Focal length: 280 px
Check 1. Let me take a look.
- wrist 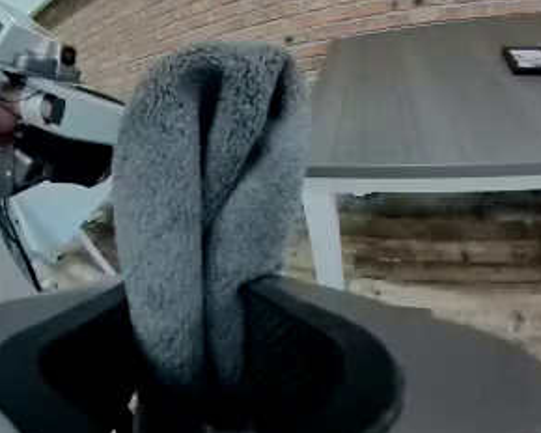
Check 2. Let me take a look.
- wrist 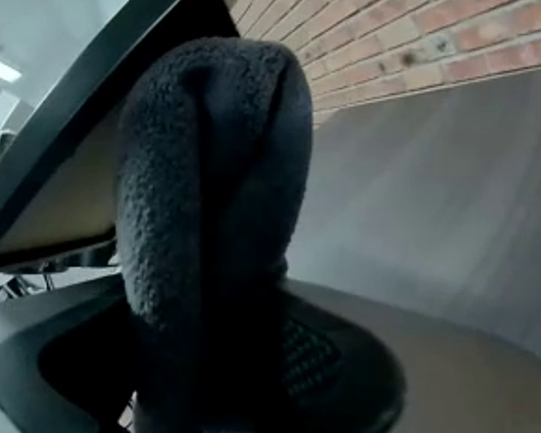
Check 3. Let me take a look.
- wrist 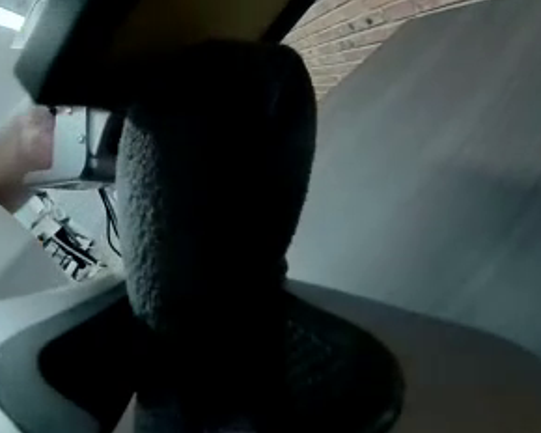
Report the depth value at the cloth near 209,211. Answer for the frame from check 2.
Depth: 79 millimetres.
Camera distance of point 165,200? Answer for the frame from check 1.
72 millimetres, roughly.
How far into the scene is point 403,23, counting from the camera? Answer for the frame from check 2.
It's about 526 millimetres away.
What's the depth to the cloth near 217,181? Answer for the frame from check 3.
Estimated at 71 millimetres.
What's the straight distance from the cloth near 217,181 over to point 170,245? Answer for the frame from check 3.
Estimated: 21 millimetres.
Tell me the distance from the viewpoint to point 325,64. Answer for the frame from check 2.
About 831 millimetres.
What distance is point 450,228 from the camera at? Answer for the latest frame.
The depth is 264 millimetres.
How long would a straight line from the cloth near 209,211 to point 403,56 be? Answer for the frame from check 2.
roughly 725 millimetres
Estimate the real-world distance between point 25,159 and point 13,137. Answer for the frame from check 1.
approx 20 millimetres
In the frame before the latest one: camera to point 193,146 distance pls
I'd say 68 millimetres.
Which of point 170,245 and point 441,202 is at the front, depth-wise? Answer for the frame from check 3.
Point 170,245 is closer to the camera.
